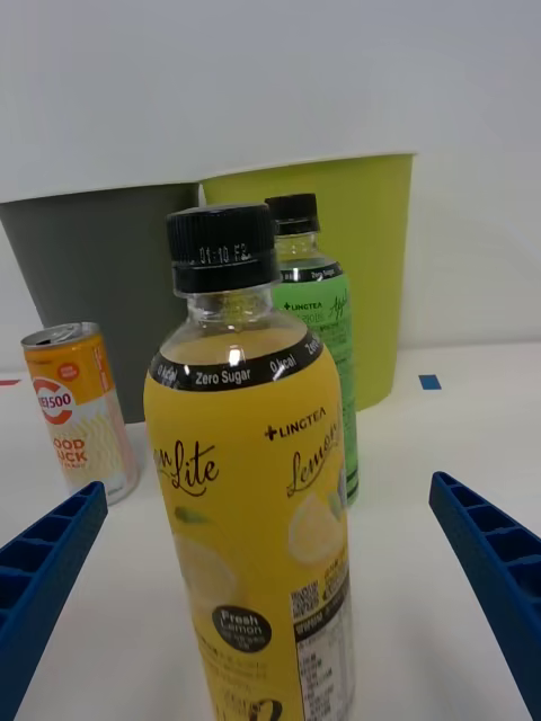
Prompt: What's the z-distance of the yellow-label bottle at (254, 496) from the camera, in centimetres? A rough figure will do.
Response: 12 centimetres

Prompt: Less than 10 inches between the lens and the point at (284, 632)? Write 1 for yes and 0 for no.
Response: 1

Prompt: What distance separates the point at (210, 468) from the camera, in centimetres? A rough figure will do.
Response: 12 centimetres

